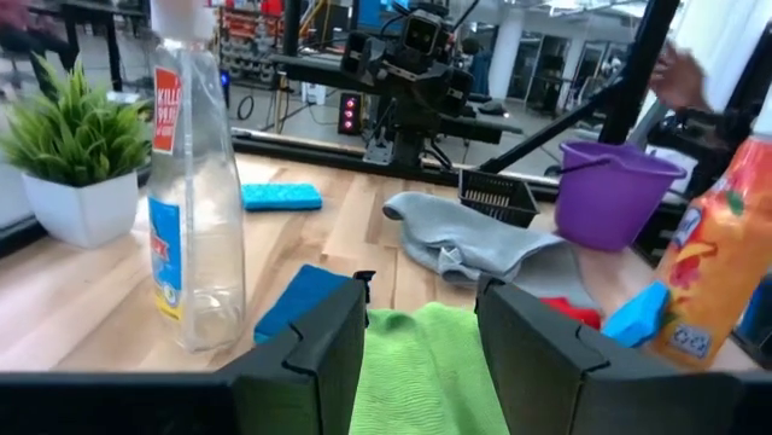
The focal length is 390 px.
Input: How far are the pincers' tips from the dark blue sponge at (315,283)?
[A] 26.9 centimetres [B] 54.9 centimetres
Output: A
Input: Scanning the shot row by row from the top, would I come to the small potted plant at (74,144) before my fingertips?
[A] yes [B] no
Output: A
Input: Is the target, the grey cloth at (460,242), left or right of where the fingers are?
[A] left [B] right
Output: B
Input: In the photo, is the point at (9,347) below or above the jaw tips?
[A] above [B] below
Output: B
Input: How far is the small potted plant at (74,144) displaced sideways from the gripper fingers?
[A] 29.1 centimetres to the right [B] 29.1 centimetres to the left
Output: B
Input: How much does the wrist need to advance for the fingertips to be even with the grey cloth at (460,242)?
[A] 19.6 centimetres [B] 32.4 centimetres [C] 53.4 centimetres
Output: B
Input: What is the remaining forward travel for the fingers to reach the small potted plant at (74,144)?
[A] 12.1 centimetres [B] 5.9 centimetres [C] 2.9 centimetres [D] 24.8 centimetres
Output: D
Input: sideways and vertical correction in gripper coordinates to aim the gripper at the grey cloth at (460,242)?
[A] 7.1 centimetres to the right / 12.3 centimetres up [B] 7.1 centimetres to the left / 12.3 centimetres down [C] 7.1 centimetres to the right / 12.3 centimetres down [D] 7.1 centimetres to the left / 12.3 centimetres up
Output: C
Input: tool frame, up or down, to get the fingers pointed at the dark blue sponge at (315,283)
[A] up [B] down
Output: B
